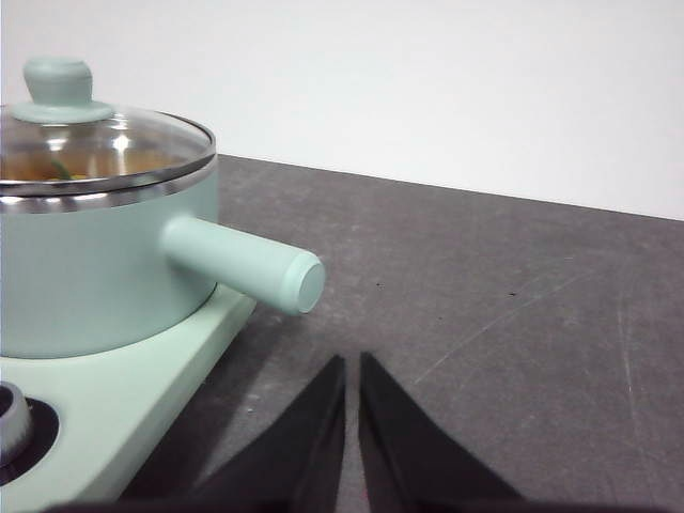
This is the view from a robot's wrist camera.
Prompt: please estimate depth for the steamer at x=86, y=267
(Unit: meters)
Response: Approx. 0.230 m.

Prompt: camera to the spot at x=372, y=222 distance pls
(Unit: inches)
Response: Approx. 22.9 in.

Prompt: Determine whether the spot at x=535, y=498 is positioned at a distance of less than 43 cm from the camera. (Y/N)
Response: Y.

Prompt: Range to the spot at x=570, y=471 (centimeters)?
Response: Approx. 28.0 cm.

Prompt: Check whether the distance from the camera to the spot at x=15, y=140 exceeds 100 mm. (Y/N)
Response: Y.

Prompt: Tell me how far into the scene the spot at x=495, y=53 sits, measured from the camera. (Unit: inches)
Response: Approx. 25.4 in.

